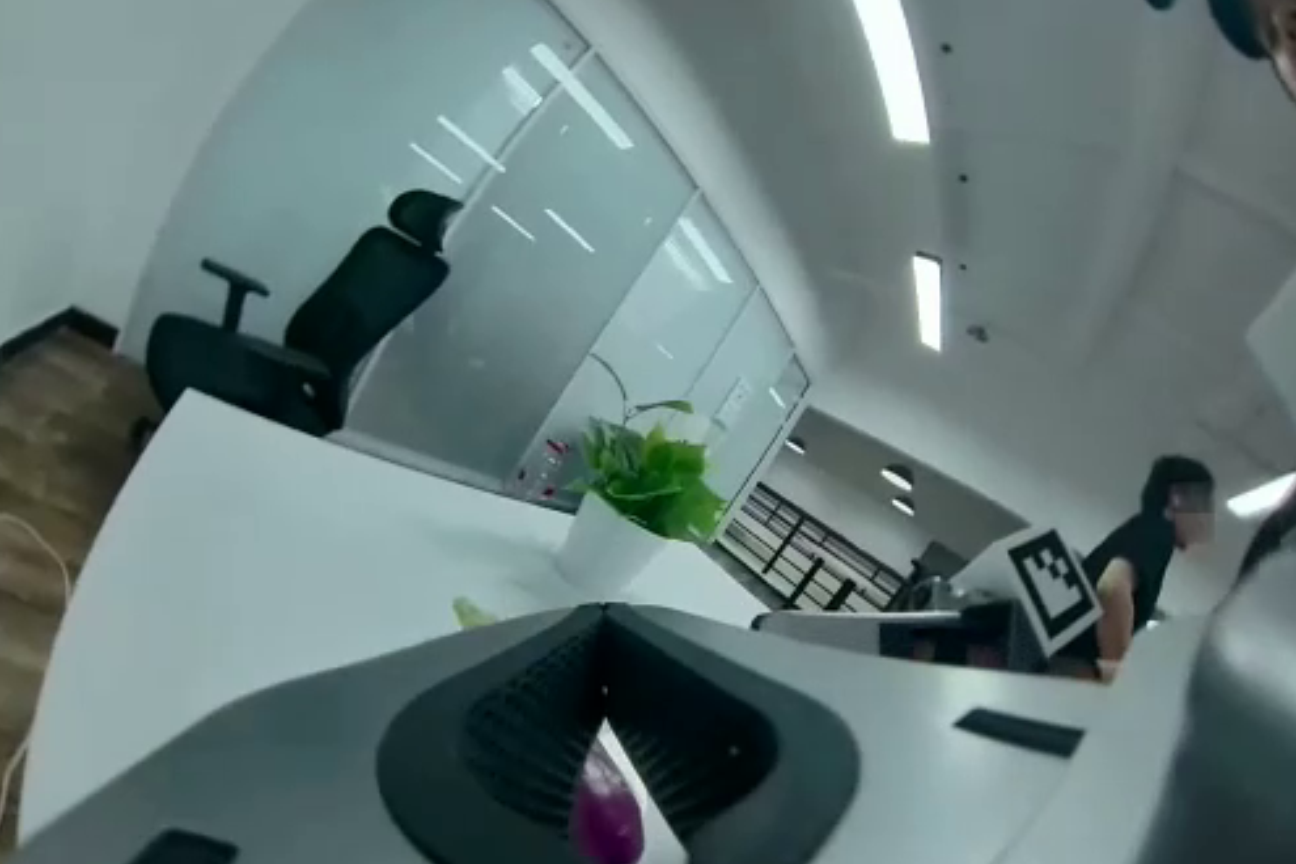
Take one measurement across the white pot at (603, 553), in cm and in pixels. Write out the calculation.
True size ~ 8.5 cm
Edges: (569, 529), (636, 574)
Apparent size = sqrt((636 - 569)**2 + (574 - 529)**2) = 81 px
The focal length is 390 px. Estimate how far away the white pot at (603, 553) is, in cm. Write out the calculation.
Distance from the camera = focal length * true size / apparent size = 390 * 8.5 / 81 = 40.9 cm
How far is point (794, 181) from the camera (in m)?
2.684
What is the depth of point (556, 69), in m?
1.604
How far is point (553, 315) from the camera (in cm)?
219.0
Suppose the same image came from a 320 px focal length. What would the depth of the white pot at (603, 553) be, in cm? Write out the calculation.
Distance from the camera = focal length * true size / apparent size = 320 * 8.5 / 81 = 33.6 cm
